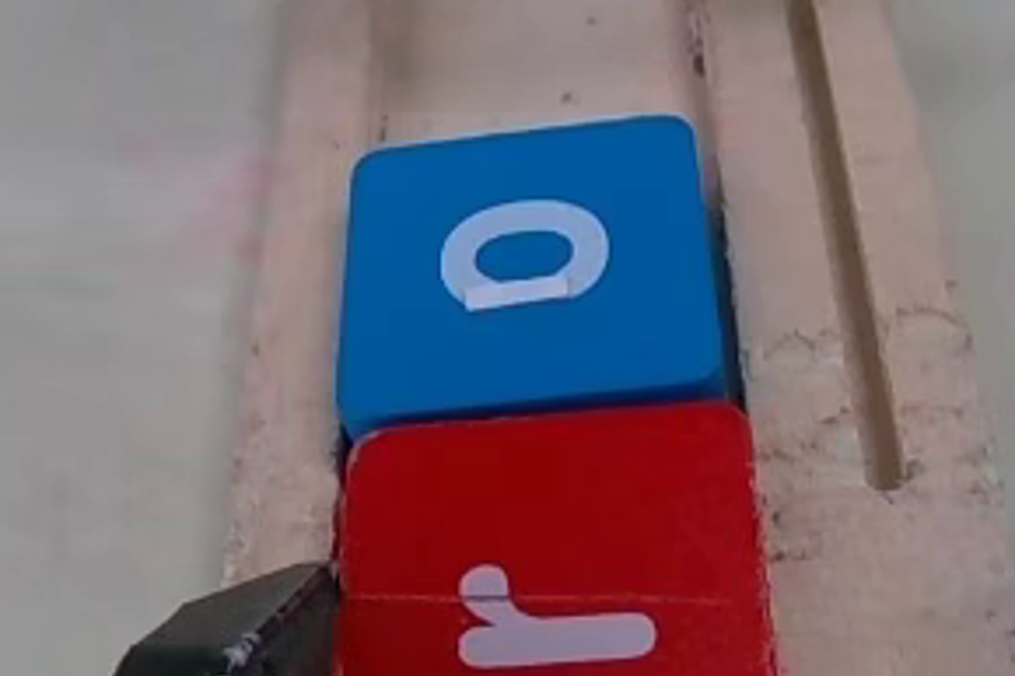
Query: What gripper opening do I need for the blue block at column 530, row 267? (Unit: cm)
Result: Approximately 3.1 centimeters
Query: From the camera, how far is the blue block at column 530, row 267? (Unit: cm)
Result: Approximately 11.2 centimeters
